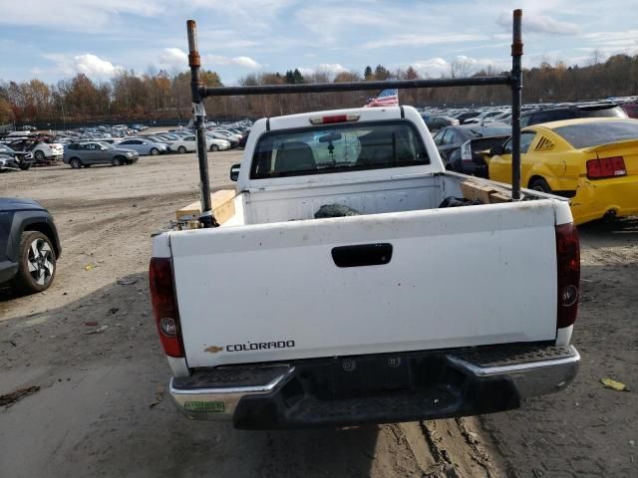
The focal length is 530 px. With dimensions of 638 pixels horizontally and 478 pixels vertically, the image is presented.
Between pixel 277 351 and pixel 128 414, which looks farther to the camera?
pixel 128 414

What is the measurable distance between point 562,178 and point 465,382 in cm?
551

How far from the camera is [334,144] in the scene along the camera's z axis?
515 centimetres

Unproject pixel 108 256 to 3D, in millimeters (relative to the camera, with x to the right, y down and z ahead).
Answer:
(-3465, 287, 8773)

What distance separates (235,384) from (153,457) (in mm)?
1173

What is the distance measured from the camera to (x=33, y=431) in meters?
3.70

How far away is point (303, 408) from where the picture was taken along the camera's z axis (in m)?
2.62

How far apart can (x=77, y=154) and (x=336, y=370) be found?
3529 cm

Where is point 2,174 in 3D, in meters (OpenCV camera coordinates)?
(-18.46, -3.75, 31.14)

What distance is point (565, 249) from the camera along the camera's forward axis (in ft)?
8.38

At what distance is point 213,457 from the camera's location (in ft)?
10.6

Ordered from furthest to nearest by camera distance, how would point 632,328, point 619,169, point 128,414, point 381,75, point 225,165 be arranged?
1. point 381,75
2. point 225,165
3. point 619,169
4. point 632,328
5. point 128,414

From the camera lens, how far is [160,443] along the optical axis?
11.2 feet

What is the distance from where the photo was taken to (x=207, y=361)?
105 inches

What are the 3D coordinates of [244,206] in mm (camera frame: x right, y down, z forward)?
(-657, -287, 4723)

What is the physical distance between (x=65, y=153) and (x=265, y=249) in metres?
35.8

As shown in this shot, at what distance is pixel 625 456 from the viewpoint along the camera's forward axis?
2.97 meters

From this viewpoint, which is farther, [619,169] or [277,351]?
[619,169]

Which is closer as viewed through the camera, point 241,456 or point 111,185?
point 241,456

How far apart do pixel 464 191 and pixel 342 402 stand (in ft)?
6.86

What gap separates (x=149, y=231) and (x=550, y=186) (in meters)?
7.43

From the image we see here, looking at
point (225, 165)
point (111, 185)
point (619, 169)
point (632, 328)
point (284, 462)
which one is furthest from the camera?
point (225, 165)

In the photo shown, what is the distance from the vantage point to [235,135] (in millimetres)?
48875
